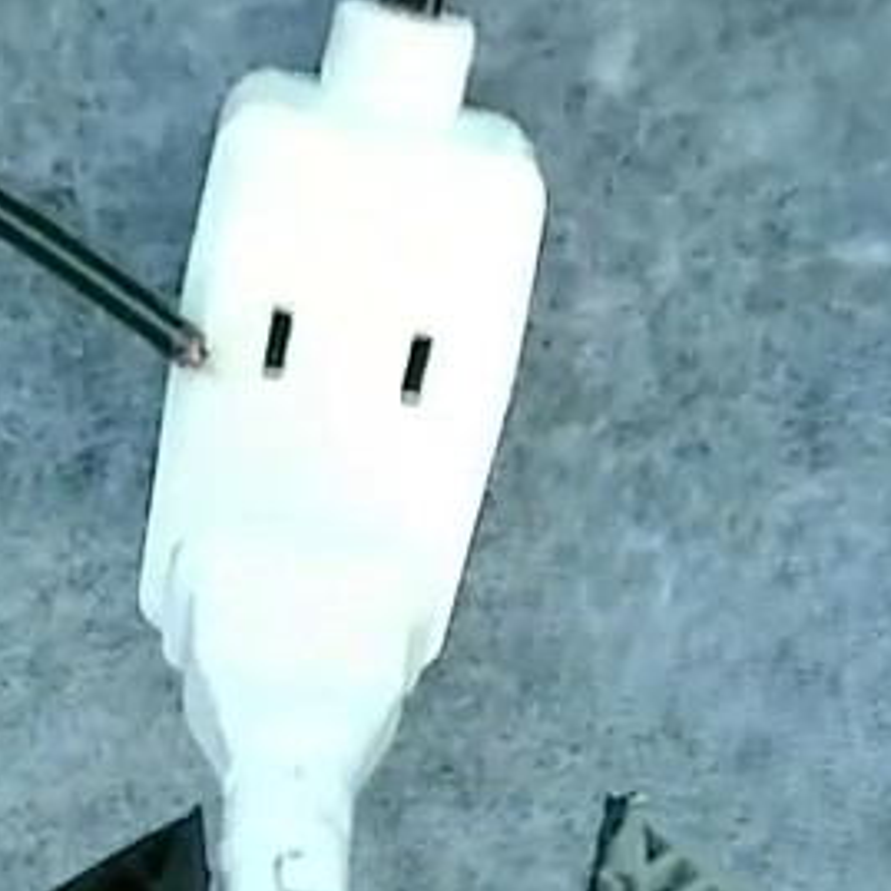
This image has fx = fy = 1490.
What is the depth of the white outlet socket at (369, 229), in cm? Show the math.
Real span ≈ 4.3 cm
Edges: (308, 539), (412, 16)
Apparent span = √((412 - 308)² + (539 - 16)²) = 533 px
Distance = focal length · real span / apparent span = 1490 · 4.3 / 533 = 12.0 cm
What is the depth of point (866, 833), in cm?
17.8
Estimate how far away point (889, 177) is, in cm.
13.8
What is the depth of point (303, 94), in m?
0.125
